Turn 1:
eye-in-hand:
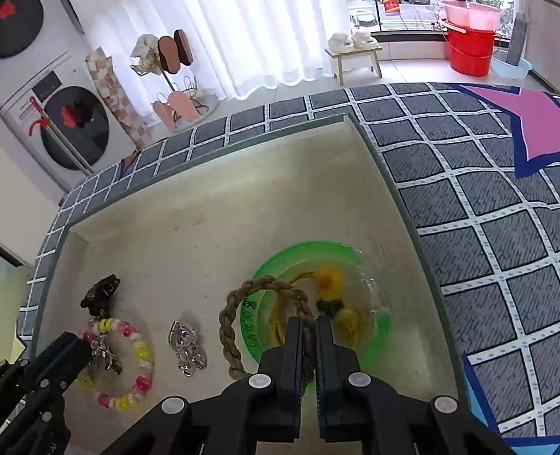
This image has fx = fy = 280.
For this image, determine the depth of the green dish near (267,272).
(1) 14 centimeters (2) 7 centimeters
(1) 14 centimeters
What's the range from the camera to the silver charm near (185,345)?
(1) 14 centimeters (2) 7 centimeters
(1) 14 centimeters
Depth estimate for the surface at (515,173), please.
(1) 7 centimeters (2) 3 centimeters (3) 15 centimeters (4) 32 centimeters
(3) 15 centimeters
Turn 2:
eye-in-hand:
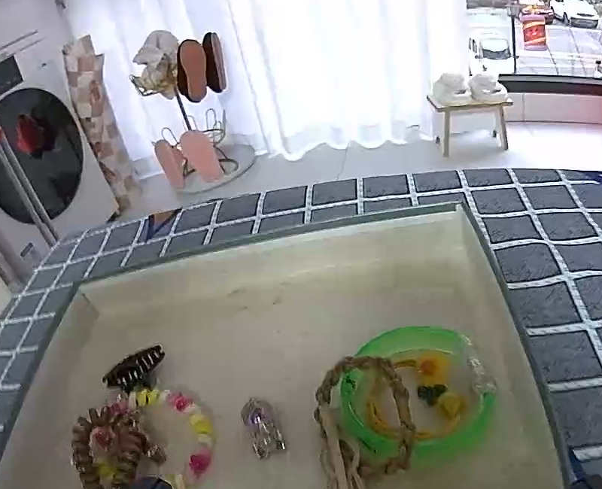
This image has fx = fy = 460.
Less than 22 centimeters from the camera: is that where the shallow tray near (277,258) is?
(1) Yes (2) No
(2) No
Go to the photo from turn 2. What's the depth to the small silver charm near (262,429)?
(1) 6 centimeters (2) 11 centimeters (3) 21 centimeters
(3) 21 centimeters
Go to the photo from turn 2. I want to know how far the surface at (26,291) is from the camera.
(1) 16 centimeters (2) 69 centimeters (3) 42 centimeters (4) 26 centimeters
(3) 42 centimeters
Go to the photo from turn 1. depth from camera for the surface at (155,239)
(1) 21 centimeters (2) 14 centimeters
(1) 21 centimeters
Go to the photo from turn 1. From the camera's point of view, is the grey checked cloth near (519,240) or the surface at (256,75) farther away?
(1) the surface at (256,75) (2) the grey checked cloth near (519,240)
(1) the surface at (256,75)
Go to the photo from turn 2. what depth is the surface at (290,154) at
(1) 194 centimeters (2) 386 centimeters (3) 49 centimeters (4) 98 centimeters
(1) 194 centimeters
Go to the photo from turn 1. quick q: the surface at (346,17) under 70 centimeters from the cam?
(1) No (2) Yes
(1) No
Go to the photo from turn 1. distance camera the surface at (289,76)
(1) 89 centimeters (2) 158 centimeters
(2) 158 centimeters
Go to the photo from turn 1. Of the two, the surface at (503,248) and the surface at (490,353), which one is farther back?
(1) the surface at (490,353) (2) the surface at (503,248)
(2) the surface at (503,248)
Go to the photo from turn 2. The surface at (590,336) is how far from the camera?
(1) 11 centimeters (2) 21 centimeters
(2) 21 centimeters
